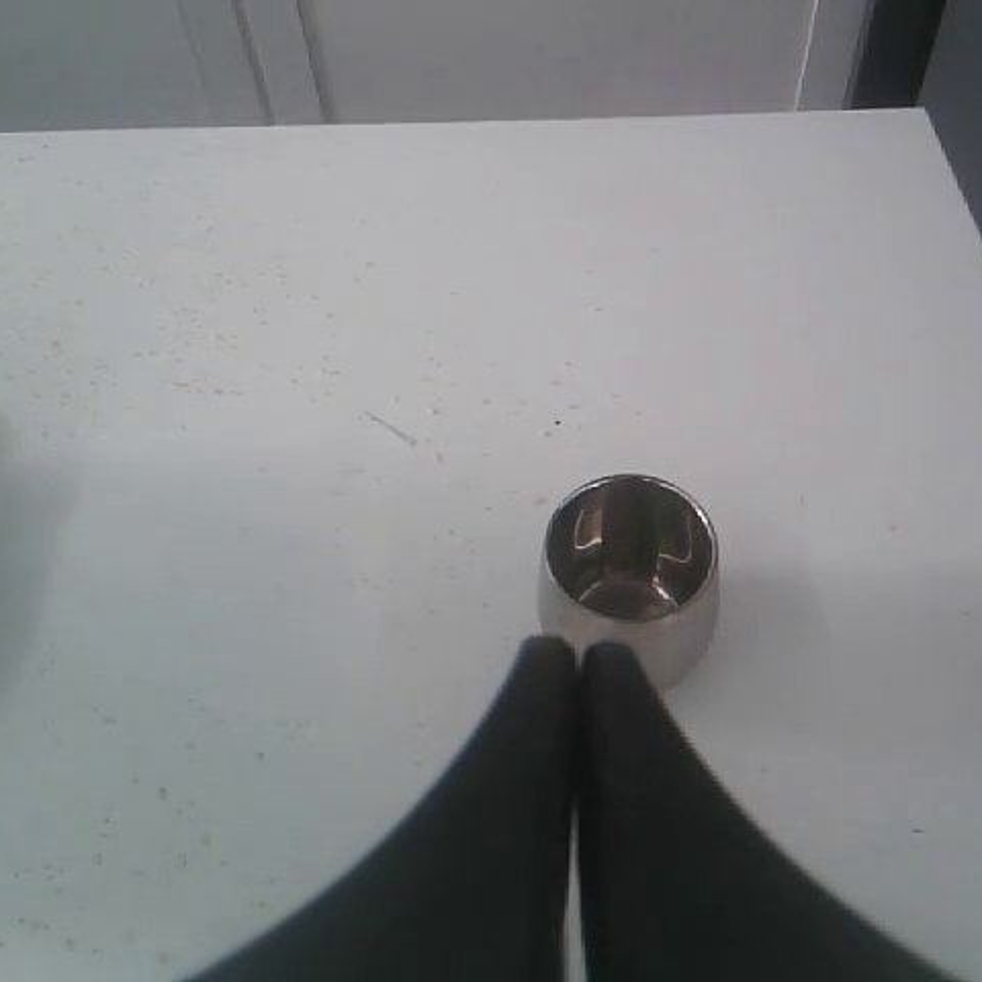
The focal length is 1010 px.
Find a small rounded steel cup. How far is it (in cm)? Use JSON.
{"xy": [627, 573], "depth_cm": 44.2}
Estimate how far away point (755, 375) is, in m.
0.538
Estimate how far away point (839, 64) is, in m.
0.796
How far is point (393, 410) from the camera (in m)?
0.529
